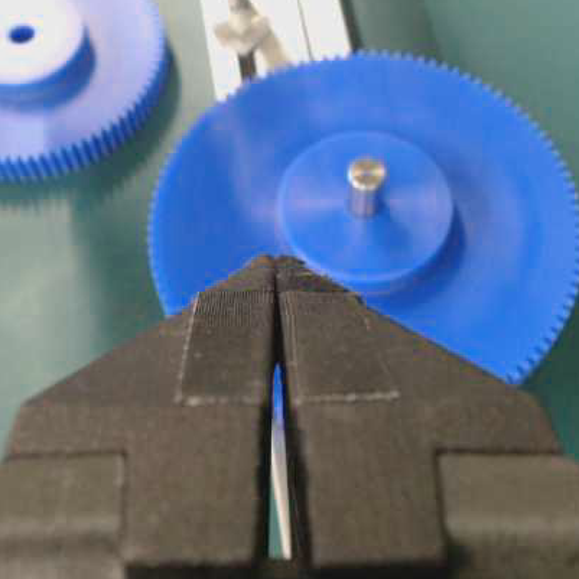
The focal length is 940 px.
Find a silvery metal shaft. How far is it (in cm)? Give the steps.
Location: (366, 172)
Edge pixels: (357, 215), (370, 158)
Apparent size = √((370 − 357)² + (215 − 158)²) = 58 px
Actual size ≈ 1.9 cm
Distance = focal length × actual size / apparent size = 940 × 1.9 / 58 = 30.8 cm
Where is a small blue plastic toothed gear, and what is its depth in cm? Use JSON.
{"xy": [29, 72], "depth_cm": 38.4}
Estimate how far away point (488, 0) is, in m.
0.424
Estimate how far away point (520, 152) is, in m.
0.324
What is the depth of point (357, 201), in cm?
29.8
